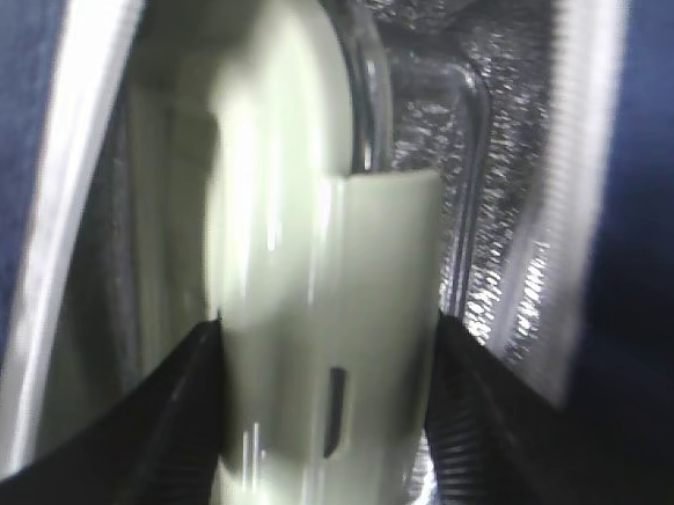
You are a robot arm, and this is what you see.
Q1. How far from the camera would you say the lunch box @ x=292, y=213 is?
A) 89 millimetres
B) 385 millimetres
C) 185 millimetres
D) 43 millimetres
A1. A

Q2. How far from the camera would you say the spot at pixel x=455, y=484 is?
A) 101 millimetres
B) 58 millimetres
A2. A

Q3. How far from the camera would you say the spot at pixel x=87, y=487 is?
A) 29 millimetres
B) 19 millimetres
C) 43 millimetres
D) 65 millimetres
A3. D

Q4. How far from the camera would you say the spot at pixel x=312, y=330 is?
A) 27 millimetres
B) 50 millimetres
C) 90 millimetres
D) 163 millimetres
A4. C

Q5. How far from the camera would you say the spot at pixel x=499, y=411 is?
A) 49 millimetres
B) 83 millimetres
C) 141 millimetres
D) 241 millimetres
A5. B

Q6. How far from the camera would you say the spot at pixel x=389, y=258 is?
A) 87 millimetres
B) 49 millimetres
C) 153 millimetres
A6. A

